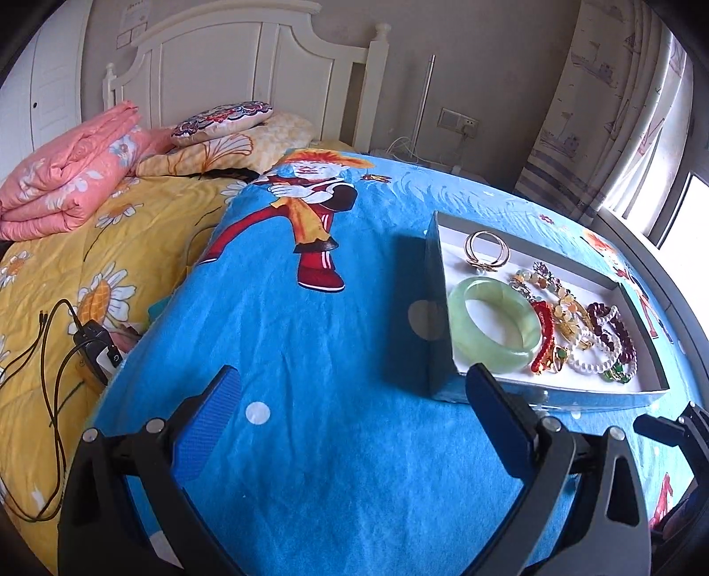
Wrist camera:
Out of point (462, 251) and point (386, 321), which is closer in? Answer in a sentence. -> Measured from the camera, the closer of point (462, 251) and point (386, 321) is point (386, 321).
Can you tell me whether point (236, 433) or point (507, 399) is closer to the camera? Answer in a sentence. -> Between point (236, 433) and point (507, 399), the lens is nearest to point (507, 399).
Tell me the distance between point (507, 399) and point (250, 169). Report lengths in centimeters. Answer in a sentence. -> The real-world distance between point (507, 399) and point (250, 169) is approximately 78.2 centimetres.
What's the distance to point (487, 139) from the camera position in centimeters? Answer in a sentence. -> Point (487, 139) appears at a camera distance of 94.5 centimetres.
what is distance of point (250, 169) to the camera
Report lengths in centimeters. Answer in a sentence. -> The distance between the lens and point (250, 169) is 67.2 centimetres.
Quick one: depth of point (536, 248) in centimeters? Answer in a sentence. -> The range from the camera to point (536, 248) is 24.3 centimetres.
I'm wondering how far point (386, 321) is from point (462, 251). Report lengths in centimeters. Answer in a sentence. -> A straight line from point (462, 251) to point (386, 321) would be 12.6 centimetres long.
